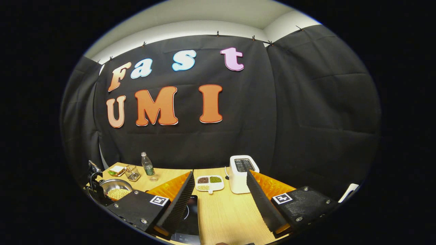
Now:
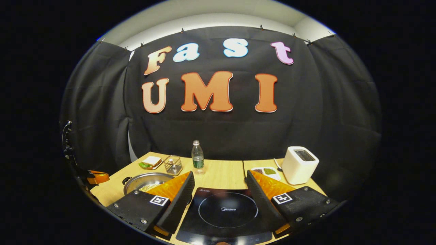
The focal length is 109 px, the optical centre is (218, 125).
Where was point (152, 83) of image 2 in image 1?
[113, 100]
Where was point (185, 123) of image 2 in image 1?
[141, 136]
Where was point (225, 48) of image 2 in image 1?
[174, 62]
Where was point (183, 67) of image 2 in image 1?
[137, 84]
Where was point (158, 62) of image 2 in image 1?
[119, 78]
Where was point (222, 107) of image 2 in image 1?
[168, 121]
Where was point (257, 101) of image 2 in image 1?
[201, 113]
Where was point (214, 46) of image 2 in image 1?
[165, 60]
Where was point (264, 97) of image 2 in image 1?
[208, 109]
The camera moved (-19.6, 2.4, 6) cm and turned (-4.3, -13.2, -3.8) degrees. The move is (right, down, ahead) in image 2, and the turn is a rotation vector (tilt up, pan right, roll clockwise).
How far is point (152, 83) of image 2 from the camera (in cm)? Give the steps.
Same point in image 1: (113, 100)
Lens distortion: too large to triangulate
Depth by eye ≈ 68.8 cm
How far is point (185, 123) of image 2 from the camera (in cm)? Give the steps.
Same point in image 1: (141, 136)
Lens distortion: too large to triangulate
Depth by eye ≈ 74.5 cm
